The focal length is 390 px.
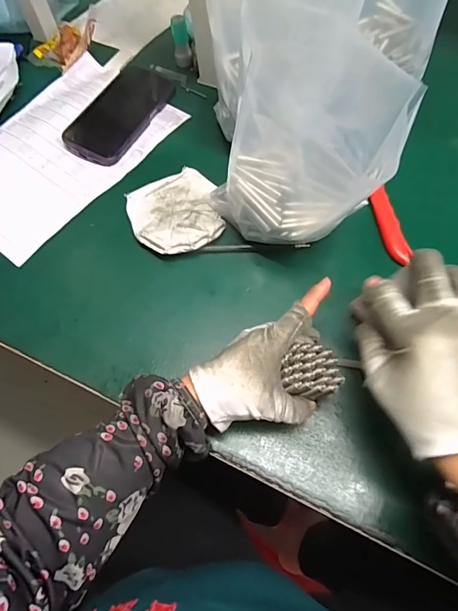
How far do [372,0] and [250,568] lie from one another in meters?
0.65

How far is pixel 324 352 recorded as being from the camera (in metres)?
0.32

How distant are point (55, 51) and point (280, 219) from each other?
51.4cm

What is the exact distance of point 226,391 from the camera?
0.30 meters

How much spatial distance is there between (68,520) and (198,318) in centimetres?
20.1

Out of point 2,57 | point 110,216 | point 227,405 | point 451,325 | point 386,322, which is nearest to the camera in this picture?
point 451,325

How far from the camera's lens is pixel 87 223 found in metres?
0.46

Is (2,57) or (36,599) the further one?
(2,57)

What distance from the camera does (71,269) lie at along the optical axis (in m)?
0.42

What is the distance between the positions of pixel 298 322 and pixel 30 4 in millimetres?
670

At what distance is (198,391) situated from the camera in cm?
30.0

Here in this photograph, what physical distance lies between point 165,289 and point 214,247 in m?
0.07

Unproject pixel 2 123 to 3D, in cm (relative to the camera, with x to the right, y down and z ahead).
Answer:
(-31.7, -25.5, 54.2)

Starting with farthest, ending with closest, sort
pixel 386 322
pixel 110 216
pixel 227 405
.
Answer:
pixel 110 216 > pixel 227 405 > pixel 386 322

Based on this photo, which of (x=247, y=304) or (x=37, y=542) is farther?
(x=247, y=304)

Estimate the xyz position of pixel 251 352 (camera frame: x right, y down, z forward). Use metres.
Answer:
(0.018, 0.037, 0.308)

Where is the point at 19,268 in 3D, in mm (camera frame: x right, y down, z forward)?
(-234, -41, 434)

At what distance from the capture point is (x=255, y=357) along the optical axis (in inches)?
11.99

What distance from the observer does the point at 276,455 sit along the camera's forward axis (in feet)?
1.08

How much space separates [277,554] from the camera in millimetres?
719

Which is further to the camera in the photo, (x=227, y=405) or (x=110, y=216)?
(x=110, y=216)

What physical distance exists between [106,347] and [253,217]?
0.19 meters

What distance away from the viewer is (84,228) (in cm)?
45.2
